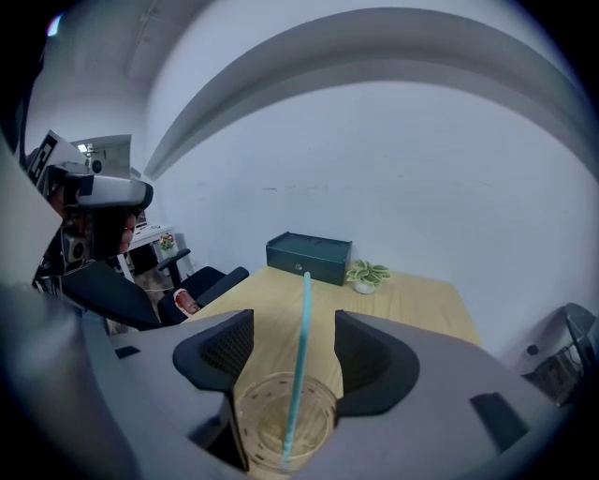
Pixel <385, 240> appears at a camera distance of 40 centimeters.
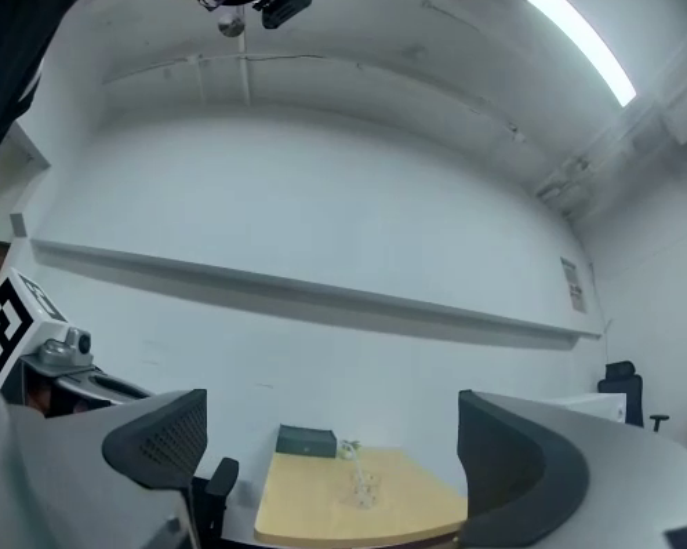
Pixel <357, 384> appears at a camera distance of 94 centimeters.
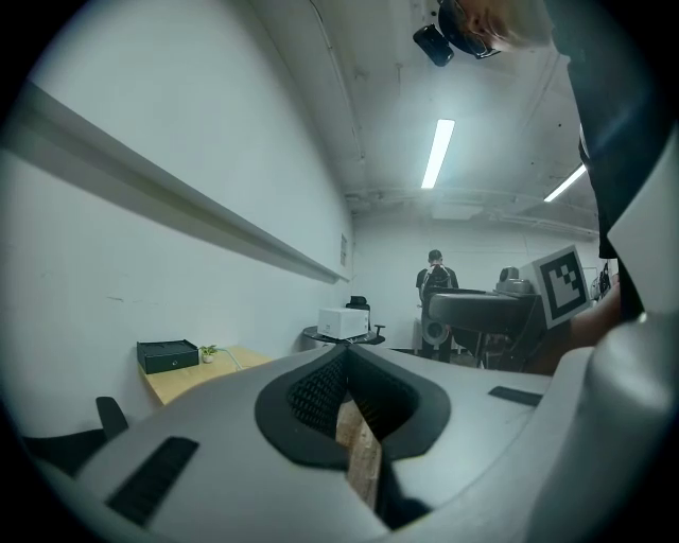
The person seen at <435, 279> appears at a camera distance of 159 centimeters.
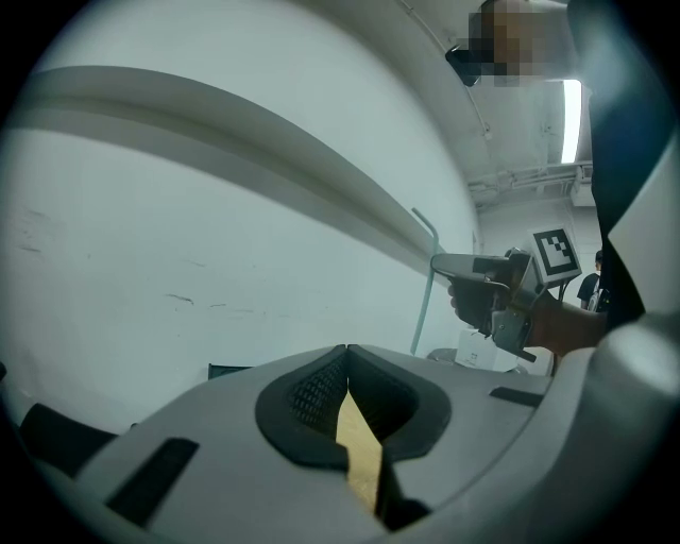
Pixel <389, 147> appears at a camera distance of 58 centimeters.
